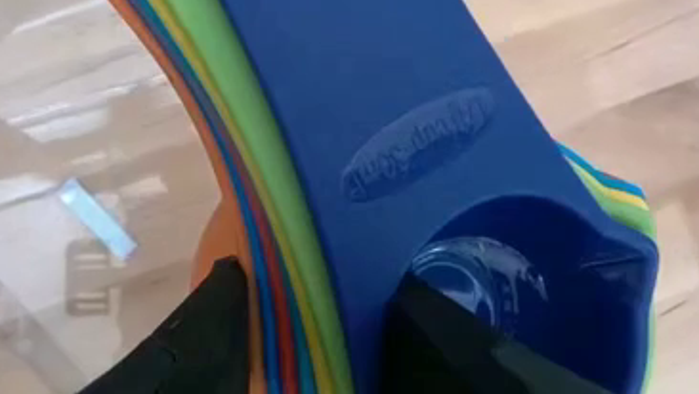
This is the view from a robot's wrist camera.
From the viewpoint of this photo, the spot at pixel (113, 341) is 0.244 m away.
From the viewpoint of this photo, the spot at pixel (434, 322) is 0.082 m away.
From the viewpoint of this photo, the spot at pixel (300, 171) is 0.088 m away.
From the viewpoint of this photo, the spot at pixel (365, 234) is 0.091 m away.
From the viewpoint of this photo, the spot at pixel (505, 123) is 0.102 m away.
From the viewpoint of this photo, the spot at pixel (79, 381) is 0.240 m away.
